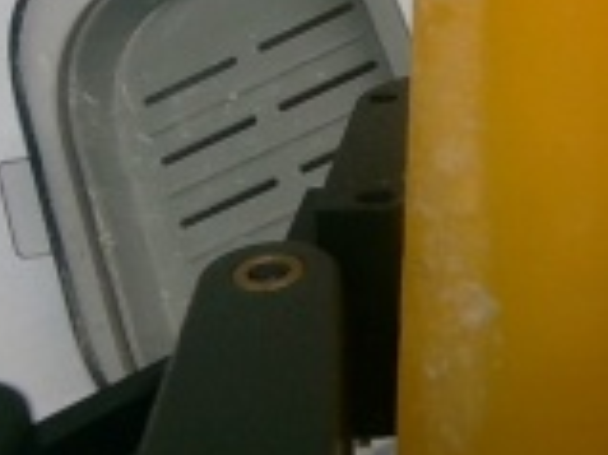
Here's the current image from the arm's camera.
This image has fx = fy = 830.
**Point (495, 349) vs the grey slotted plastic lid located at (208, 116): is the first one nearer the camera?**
Yes

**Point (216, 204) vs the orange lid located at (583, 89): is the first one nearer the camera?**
No

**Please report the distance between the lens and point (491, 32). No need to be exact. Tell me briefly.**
Close to 75 mm.

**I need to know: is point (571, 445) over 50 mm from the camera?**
Yes

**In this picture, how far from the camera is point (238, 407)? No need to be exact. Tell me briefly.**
65 mm.

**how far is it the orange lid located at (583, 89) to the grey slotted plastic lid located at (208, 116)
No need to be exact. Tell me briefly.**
Around 145 mm.

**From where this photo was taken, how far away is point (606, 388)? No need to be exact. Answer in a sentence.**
The depth is 67 mm.

